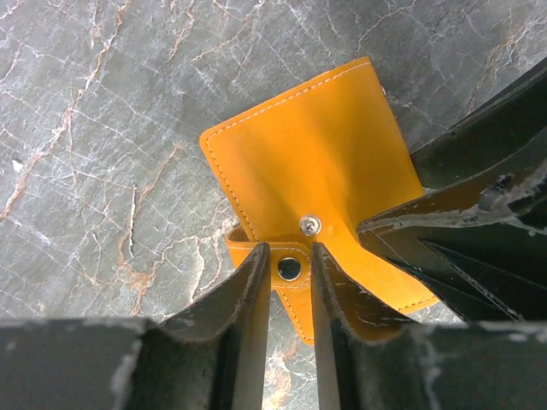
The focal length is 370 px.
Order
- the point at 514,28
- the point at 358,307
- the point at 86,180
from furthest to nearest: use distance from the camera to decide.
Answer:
the point at 86,180, the point at 514,28, the point at 358,307

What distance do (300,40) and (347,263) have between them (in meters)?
0.096

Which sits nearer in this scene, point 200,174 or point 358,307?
point 358,307

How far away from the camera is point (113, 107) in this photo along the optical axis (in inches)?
6.62

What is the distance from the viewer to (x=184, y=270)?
0.588ft

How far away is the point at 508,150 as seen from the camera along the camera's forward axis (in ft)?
0.375

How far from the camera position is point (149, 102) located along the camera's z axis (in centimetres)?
16.6

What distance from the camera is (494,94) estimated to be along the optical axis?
15.2 cm

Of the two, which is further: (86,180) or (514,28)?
(86,180)

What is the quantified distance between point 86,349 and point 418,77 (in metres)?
0.159

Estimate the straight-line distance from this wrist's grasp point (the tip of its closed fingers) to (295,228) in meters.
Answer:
0.010

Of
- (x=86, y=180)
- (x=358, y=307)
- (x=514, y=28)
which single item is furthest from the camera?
(x=86, y=180)

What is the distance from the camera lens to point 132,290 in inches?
7.22

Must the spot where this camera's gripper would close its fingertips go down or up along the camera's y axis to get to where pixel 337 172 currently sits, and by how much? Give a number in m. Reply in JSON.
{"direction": "up", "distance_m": 0.032}

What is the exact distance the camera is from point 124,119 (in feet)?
0.553

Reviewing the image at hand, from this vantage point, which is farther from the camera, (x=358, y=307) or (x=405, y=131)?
(x=405, y=131)

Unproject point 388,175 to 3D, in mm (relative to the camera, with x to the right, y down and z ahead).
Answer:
(46, -12, 146)

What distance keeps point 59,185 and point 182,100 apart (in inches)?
2.81

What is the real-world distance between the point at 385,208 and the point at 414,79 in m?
0.058

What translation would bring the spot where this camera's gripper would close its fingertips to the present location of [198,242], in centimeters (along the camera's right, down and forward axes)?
(-4.2, -0.2, 2.7)

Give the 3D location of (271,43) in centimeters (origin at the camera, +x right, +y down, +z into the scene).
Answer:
(-0.1, -6.9, 15.7)

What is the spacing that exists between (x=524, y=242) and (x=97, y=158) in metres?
0.168

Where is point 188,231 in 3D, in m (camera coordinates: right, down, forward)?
(-0.039, 0.012, 0.175)

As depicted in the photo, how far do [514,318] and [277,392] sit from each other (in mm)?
134

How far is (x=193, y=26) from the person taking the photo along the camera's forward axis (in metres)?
0.159

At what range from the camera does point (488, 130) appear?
0.377 feet

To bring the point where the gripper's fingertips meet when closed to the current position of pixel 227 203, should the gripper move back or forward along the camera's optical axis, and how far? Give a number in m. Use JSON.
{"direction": "forward", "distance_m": 0.022}
